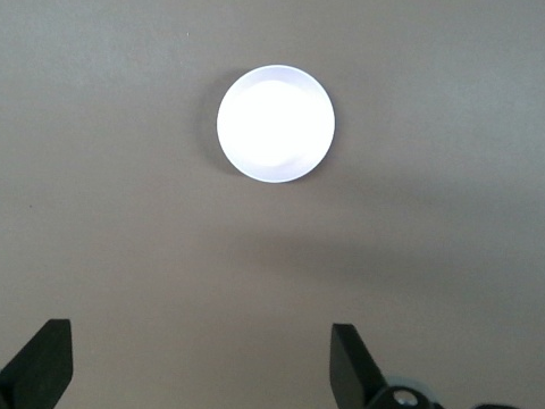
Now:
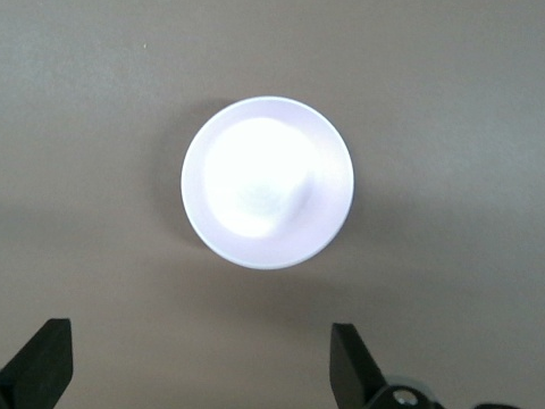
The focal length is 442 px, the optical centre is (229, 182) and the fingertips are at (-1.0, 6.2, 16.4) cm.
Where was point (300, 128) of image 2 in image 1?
[298, 88]
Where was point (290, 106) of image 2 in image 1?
[291, 72]
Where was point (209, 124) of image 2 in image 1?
[232, 87]
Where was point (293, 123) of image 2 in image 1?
[293, 84]
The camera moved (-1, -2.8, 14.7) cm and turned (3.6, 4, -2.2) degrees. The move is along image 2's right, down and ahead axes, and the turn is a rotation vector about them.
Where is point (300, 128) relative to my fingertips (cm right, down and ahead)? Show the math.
Match in image 1: (298, 88)
Lens distortion: small
With the camera's turn undone = (298, 88) rotated by (-3.6, -4, 2.2) degrees = (269, 119)
Parallax in x = 269 - 300 = -31 px
Pixels from centre = 269 - 229 = 40 px
Depth = (focal length * move right - pixels from centre * move ahead) / parallax = (442 * (-1) - 40 * 14.7) / (-31) = (-442 - 588) / (-31) = -1030 / (-31) = 33.2 cm
Right of the camera = (x - centre x) * depth / focal length = (300 - 229) * 33.2 / 442 = 5.3 cm
Down from the camera = (y - centre y) * depth / focal length = (128 - 182) * 33.2 / 442 = -4.1 cm
From the fingertips = (right, down, depth) - fingertips = (5.3, -4.1, 33.2) - (-1.0, 6.2, 16.4) = (6.3, -10.3, 16.8) cm
Between the fingers? no
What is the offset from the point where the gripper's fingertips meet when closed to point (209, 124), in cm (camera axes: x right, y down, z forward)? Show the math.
Match in image 1: (232, 87)
Lens distortion: small
With the camera's turn undone = (232, 87) rotated by (-3.6, -4, 2.2) degrees = (204, 115)
Parallax in y = 115 - 124 = -9 px, too small to triangulate
Depth ~ 31.2 cm
Right of the camera = (x - centre x) * depth / focal length = (209 - 229) * 31.2 / 442 = -1.4 cm
Down from the camera = (y - centre y) * depth / focal length = (124 - 182) * 31.2 / 442 = -4.1 cm
From the fingertips = (right, down, depth) - fingertips = (-1.4, -4.1, 31.2) - (-1.0, 6.2, 16.4) = (-0.4, -10.3, 14.8) cm
Between the fingers? no
